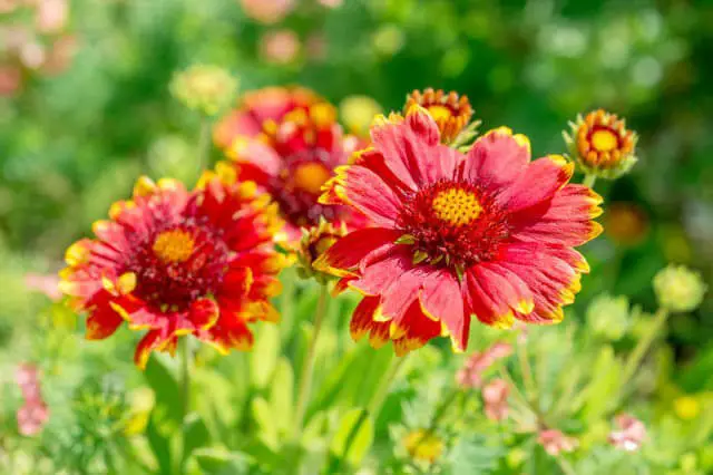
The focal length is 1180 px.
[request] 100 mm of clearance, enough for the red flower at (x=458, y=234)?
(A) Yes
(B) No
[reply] A
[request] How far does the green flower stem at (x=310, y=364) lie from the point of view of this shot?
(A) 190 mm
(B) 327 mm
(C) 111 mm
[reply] B
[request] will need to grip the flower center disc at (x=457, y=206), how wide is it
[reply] 13 mm.
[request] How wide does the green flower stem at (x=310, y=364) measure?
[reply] 3 mm.
